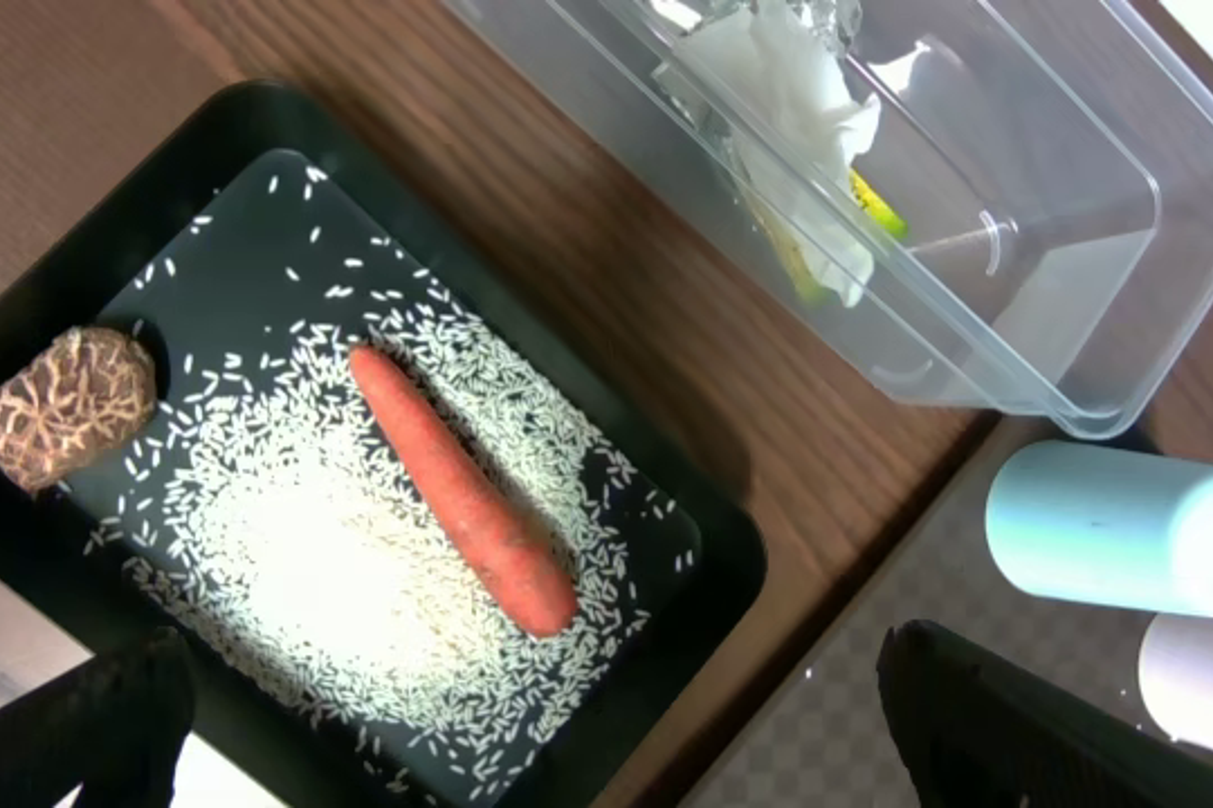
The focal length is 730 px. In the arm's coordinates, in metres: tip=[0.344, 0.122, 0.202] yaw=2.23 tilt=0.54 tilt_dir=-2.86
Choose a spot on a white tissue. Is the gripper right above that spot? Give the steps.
White tissue: pixel (751, 54)
Where the gripper would land: (431, 511)
Error right in the image ≈ 0.120 m
Error up in the image ≈ 0.180 m
Image right, in the arm's axes = (cos(yaw), sin(yaw)) = (cos(2.23), sin(2.23)) = (-0.612, 0.790)
Image up, in the arm's axes = (-sin(yaw), cos(yaw)) = (-0.790, -0.612)
Move = error right × image right + error up × image up = 0.120 × (-0.612, 0.790) + 0.180 × (-0.790, -0.612) = (-0.216, -0.015) m
Target = tip + move = (0.344, 0.122) + (-0.216, -0.015) = (0.128, 0.107) m
Distance to move = √((-0.216)² + (-0.015)²) = 0.217 m
Lined up (within 0.02 m)? 0.217 ≥ 0.02, so no
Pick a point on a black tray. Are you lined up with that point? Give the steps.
Black tray: pixel (19, 535)
Where the gripper would land: (431, 511)
Error right in the image ≈ -0.147 m
Error up in the image ≈ -0.009 m
Image right, in the arm's axes = (cos(yaw), sin(yaw)) = (cos(2.23), sin(2.23)) = (-0.612, 0.790)
Image up, in the arm's axes = (-sin(yaw), cos(yaw)) = (-0.790, -0.612)
Move = error right × image right + error up × image up = -0.147 × (-0.612, 0.790) + (-0.009) × (-0.790, -0.612) = (0.097, -0.111) m
Target = tip + move = (0.344, 0.122) + (0.097, -0.111) = (0.441, 0.011) m
Distance to move = √(0.097² + (-0.111)²) = 0.147 m
Lined up (within 0.02 m)? 0.147 ≥ 0.02, so no
